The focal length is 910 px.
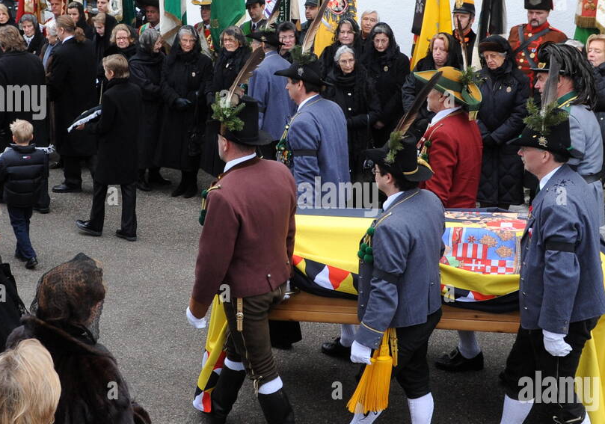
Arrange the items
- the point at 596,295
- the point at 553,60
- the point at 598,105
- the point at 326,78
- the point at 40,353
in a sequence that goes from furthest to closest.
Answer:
the point at 326,78, the point at 598,105, the point at 553,60, the point at 596,295, the point at 40,353

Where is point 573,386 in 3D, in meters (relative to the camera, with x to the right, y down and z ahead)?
(1.42, 0.91, 4.67)

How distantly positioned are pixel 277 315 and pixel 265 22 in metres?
7.04

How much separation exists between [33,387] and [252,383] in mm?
3149

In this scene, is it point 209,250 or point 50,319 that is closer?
point 50,319

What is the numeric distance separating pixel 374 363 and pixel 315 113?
2.46 meters

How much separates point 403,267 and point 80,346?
1766 mm

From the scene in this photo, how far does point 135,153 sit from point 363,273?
4610mm

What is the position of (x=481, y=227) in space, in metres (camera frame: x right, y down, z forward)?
(1.07, 0.09, 5.40)

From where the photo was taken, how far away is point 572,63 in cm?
574

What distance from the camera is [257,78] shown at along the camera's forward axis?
8962 millimetres

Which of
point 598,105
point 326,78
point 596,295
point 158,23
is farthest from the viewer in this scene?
point 158,23

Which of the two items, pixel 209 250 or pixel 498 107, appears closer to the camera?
pixel 209 250

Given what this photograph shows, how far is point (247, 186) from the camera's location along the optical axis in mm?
4808

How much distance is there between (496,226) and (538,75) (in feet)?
11.1

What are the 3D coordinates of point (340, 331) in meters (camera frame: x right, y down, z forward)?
(0.28, 0.88, 6.68)

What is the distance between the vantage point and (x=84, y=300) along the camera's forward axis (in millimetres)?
3507

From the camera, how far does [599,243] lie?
4.58 metres

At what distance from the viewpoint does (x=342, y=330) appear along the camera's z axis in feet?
20.7

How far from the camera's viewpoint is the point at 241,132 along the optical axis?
4.89 meters

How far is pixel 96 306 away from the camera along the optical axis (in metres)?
3.59

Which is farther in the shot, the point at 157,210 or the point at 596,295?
the point at 157,210

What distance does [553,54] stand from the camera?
5.73 meters
